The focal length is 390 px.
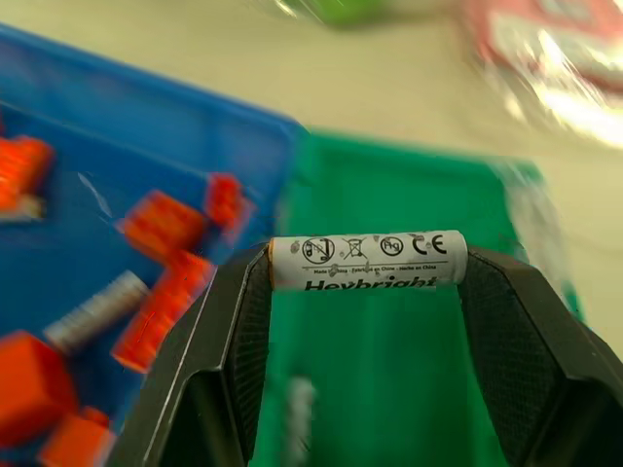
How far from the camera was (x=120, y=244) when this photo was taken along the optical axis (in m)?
0.207

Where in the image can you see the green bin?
[409, 332]

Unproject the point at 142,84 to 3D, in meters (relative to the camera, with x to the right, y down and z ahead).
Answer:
(-0.084, -0.077, 0.196)

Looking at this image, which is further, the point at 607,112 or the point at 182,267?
the point at 607,112

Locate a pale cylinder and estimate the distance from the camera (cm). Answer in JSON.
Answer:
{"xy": [297, 410], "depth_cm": 15.2}

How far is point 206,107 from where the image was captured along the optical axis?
19.2 cm

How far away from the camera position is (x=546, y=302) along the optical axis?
0.066m

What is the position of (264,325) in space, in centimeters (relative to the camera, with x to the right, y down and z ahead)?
(-0.9, 2.0, 8.5)

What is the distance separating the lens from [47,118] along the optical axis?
0.239m

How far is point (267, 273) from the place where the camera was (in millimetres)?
91

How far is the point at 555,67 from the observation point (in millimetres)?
320

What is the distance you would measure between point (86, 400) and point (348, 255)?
144 millimetres

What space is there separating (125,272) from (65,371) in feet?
0.171

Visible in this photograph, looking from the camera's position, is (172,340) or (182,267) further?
(182,267)

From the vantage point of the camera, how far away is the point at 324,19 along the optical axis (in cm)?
35.9

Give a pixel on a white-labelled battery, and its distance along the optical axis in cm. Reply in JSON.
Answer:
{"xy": [367, 261], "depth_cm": 9.1}

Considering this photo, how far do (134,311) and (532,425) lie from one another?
176 mm

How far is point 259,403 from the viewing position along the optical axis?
73 millimetres

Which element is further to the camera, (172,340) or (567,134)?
(567,134)
